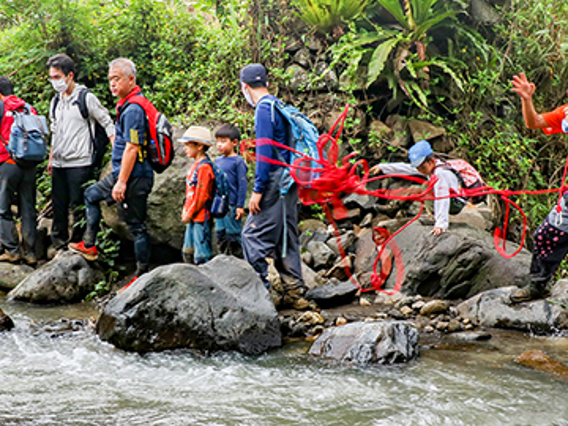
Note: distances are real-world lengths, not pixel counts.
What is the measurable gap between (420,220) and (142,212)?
11.4 ft

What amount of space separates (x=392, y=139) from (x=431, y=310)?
3438mm

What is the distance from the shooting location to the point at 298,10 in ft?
36.0

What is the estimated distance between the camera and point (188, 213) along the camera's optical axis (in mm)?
7945

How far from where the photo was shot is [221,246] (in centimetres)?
881

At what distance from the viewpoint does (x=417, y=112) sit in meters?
10.7

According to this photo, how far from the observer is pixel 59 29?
11318mm

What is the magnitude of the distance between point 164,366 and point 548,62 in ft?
25.7

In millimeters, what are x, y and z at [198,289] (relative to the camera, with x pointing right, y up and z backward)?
(-811, -719, -6386)

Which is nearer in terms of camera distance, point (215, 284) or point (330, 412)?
point (330, 412)

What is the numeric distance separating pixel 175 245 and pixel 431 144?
3.99 metres

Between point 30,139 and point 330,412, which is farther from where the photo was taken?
point 30,139

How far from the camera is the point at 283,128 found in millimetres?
6937

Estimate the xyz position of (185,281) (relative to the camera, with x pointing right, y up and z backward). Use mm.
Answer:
(-933, -647, -6401)

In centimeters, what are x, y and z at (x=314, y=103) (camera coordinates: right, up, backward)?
(45, 167, -1074)

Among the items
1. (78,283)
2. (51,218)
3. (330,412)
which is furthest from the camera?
(51,218)

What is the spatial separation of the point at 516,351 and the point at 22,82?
912cm

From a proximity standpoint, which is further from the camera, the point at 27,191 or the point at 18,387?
the point at 27,191

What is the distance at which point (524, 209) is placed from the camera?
9.85 meters

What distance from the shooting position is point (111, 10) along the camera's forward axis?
12086mm

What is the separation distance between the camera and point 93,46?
11664 mm

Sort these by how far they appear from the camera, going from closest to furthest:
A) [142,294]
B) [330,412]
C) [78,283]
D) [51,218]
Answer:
[330,412], [142,294], [78,283], [51,218]

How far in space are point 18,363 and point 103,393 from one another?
4.07 ft
